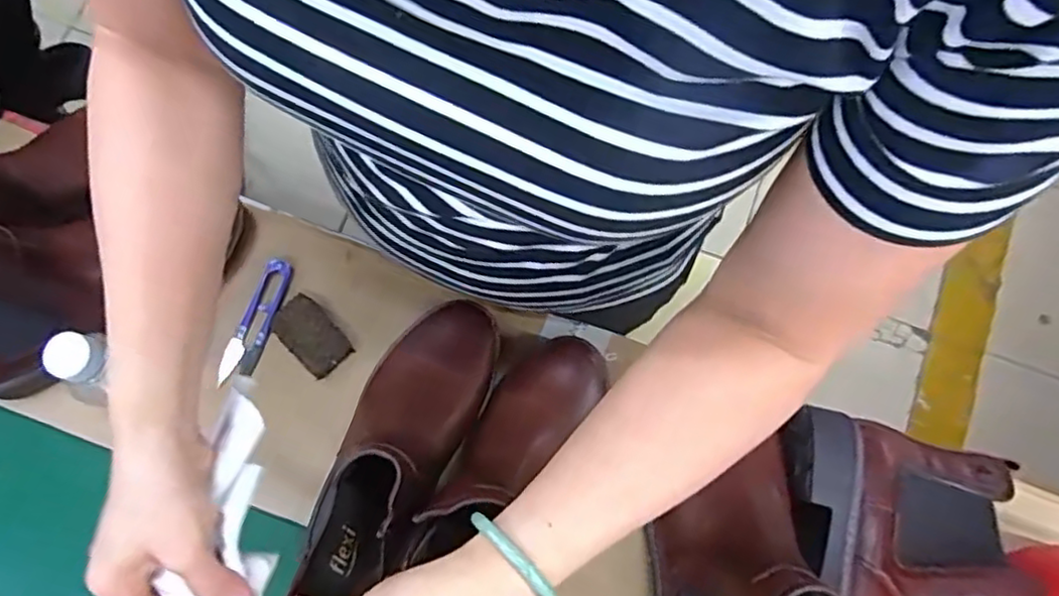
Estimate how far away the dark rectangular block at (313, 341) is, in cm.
57.0
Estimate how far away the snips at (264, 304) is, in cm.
57.5
